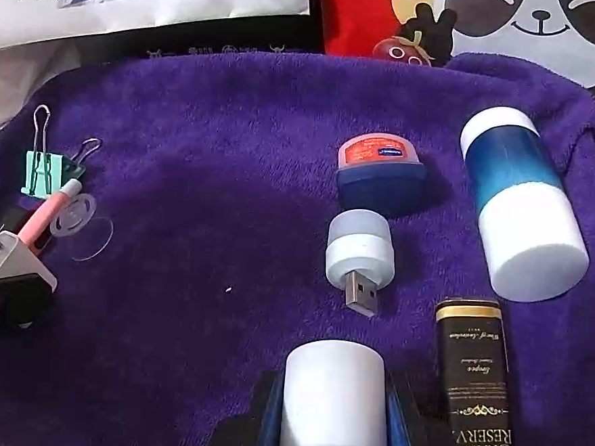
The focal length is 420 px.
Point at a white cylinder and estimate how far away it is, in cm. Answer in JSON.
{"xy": [333, 433], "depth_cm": 9.4}
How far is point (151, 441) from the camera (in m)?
0.124
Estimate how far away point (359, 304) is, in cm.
13.3
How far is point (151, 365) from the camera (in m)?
0.139
